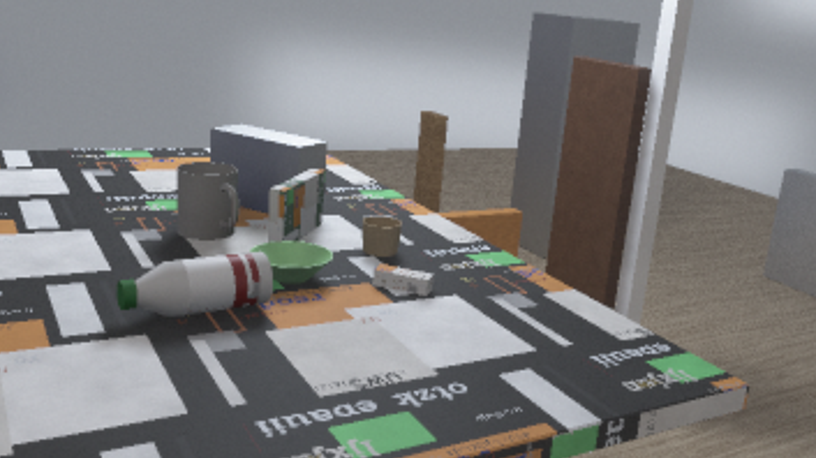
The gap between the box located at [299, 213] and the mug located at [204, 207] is 1.6 inches.
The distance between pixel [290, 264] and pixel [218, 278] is 6.8 inches.
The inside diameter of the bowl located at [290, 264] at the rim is 3.8 inches.
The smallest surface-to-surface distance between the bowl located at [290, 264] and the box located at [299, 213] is 1.9 inches.
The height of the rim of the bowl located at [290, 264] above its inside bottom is 0.9 inches.
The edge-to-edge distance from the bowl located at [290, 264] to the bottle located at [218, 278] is 0.7 inches.
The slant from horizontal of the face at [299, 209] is 90 degrees.
